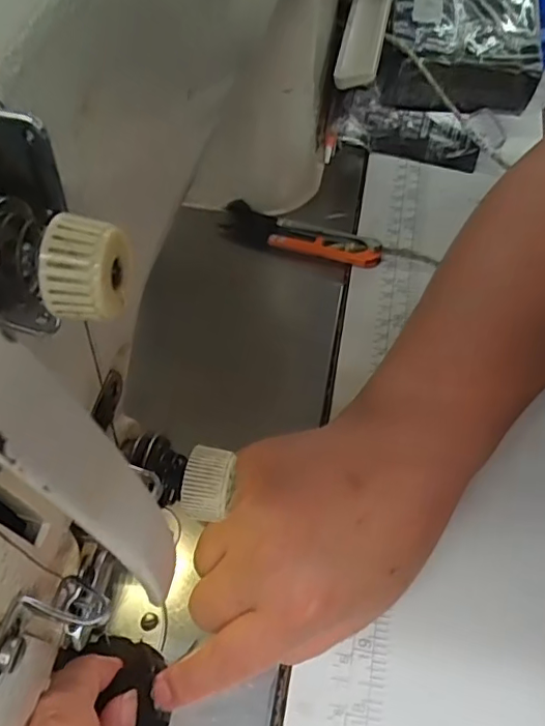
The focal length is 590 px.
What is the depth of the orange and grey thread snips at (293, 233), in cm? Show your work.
Edges: (226, 217), (379, 264)
Actual size ≈ 9.8 cm
Size in pixels = √((379 − 226)² + (264 − 217)²) = 160 px
Distance = focal length × actual size / size in pixels = 590 × 9.8 / 160 = 36.1 cm
